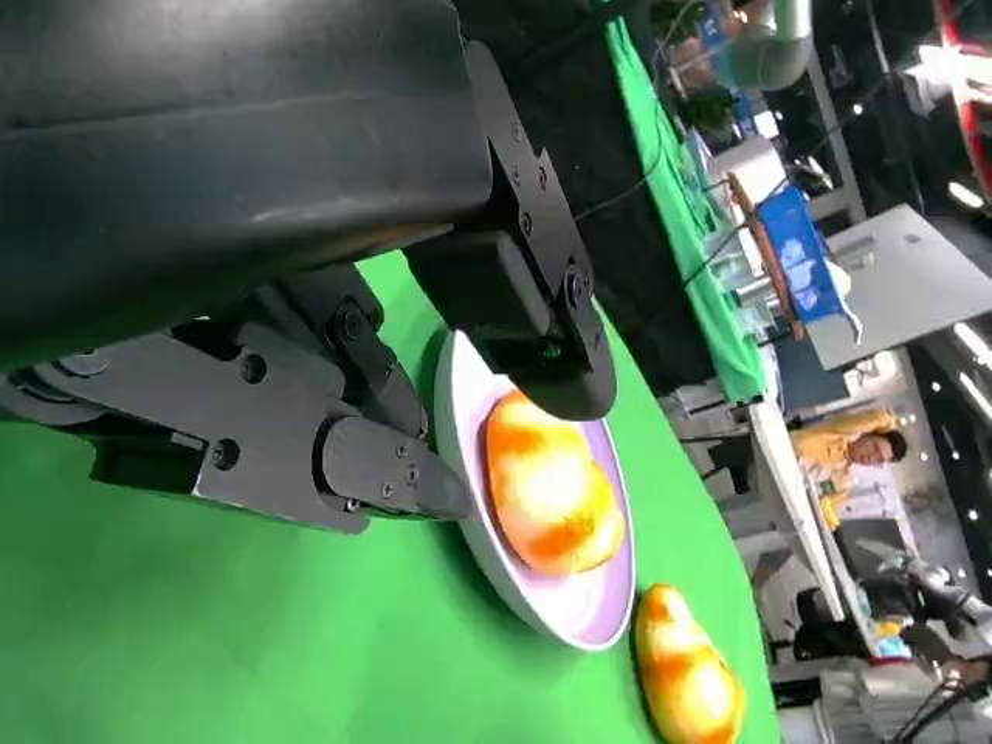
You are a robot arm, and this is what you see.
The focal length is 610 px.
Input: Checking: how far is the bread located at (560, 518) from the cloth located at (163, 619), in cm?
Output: Around 17.3 centimetres, point to point.
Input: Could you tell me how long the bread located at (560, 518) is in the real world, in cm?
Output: About 9.5 centimetres.
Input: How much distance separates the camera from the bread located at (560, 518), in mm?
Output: That's 281 millimetres.
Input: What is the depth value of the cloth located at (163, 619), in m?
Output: 0.147 metres from the camera.
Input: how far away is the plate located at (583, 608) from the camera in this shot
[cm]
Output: I'd say 33.4 centimetres.
